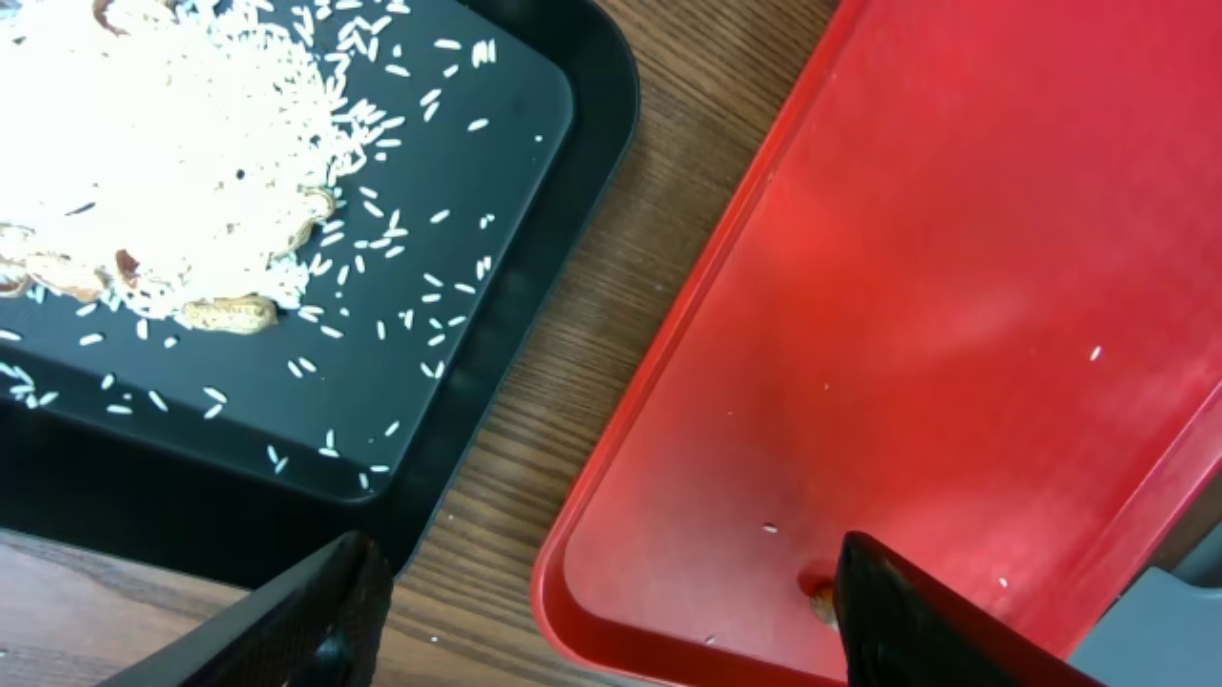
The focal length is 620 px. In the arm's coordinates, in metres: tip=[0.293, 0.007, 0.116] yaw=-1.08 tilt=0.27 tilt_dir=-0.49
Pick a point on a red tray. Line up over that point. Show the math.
Red tray: at (930, 373)
Going straight down, the gripper lands at: (525, 331)
Gap right in the picture ≈ 0.168 m
Gap up in the picture ≈ -0.027 m
Picture right, in the arm's axes = (cos(yaw), sin(yaw)) = (cos(-1.08), sin(-1.08)) = (0.471, -0.882)
Picture up, in the arm's axes = (-sin(yaw), cos(yaw)) = (0.882, 0.471)
Move = gap right × picture right + gap up × picture up = 0.168 × (0.471, -0.882) + (-0.027) × (0.882, 0.471) = (0.055, -0.161) m
New position = tip + move = (0.293, 0.007) + (0.055, -0.161) = (0.348, -0.154) m
Distance to move = √(0.055² + (-0.161)²) = 0.170 m
Already lined up (within 0.02 m)? 0.170 ≥ 0.02, so no
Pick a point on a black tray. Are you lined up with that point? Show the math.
Black tray: at (104, 493)
Going straight down, the gripper lands at: (525, 331)
Gap right in the picture ≈ -0.125 m
Gap up in the picture ≈ -0.035 m
Picture right, in the arm's axes = (cos(yaw), sin(yaw)) = (cos(-1.08), sin(-1.08)) = (0.471, -0.882)
Picture up, in the arm's axes = (-sin(yaw), cos(yaw)) = (0.882, 0.471)
Move = gap right × picture right + gap up × picture up = -0.125 × (0.471, -0.882) + (-0.035) × (0.882, 0.471) = (-0.090, 0.094) m
New position = tip + move = (0.293, 0.007) + (-0.090, 0.094) = (0.203, 0.101) m
Distance to move = √((-0.090)² + 0.094²) = 0.130 m
Lined up (within 0.02 m)? 0.130 ≥ 0.02, so no
